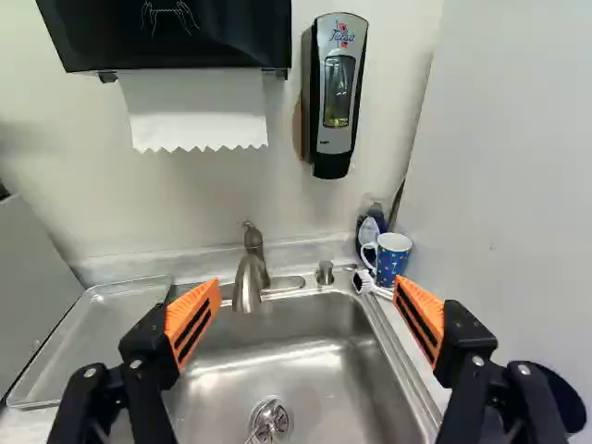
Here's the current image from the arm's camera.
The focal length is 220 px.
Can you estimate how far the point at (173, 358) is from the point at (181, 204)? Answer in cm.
55.8 cm.
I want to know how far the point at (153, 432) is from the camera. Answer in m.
0.078 m.
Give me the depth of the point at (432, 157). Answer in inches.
19.4 in.
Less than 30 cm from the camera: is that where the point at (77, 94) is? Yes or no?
No.
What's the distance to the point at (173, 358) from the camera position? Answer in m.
0.119 m.
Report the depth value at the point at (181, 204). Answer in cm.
59.2 cm.
